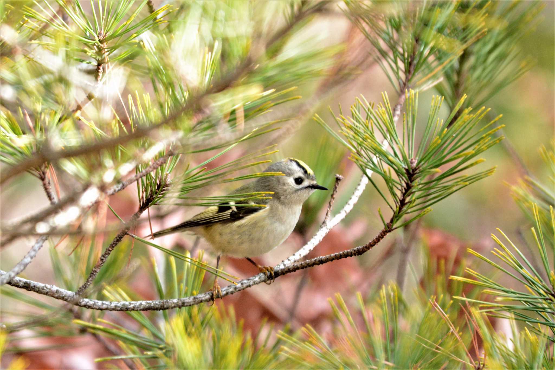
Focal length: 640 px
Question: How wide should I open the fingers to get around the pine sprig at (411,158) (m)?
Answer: About 0.096 m across.

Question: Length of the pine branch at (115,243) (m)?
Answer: Looks like 0.082 m.

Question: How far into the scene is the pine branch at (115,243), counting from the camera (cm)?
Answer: Its depth is about 32.7 cm.

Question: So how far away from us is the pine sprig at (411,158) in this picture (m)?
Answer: Looks like 0.330 m.

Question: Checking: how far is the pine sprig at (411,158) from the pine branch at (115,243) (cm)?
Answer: 15.8 cm

